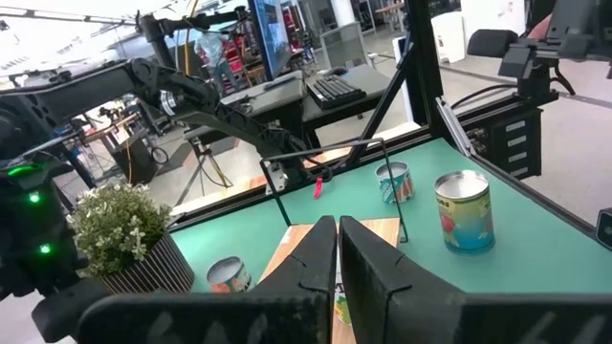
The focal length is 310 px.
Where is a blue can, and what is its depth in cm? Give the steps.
Position in the image: (403, 178)
Edge pixels: (390, 163), (400, 202)
Size in the image = √((400 - 390)² + (202 - 163)²) = 40 px
Physical size ≈ 7.6 cm
Depth = focal length × physical size / size in the image = 310 × 7.6 / 40 = 58.9 cm
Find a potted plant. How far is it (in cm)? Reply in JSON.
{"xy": [118, 220], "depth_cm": 47.4}
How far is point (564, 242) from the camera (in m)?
0.39
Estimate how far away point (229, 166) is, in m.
3.37
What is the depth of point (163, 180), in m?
4.09
